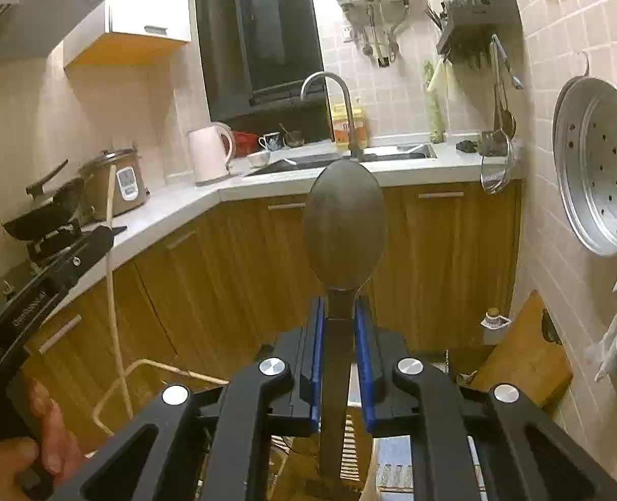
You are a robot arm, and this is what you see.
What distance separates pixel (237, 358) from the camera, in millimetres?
1205 mm
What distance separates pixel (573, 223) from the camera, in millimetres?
380 mm
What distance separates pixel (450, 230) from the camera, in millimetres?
918 mm
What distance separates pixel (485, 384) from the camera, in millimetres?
811 mm
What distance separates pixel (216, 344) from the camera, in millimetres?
1083 mm
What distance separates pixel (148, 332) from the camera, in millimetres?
778 mm
